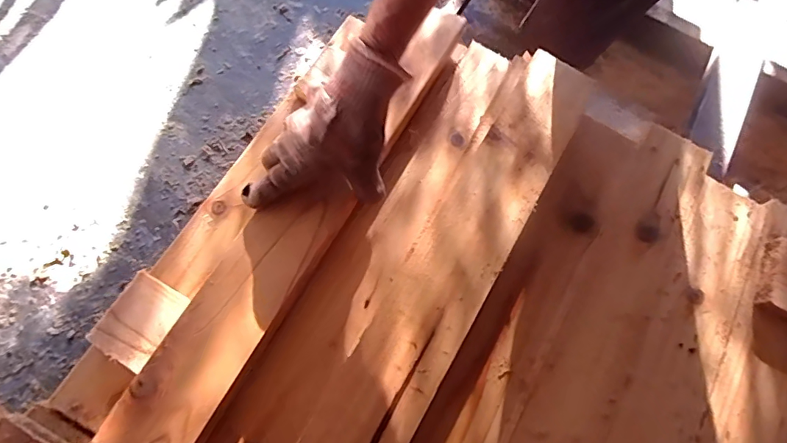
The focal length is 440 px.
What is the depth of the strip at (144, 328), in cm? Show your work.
Endpoints: (165, 283), (110, 358)
True span: about 8.4 cm
Span in pixels = sqrt((165 - 110)^2 + (358 - 283)^2) = 93 px
Depth = focal length * true span / span in pixels = 440 * 8.4 / 93 = 39.7 cm
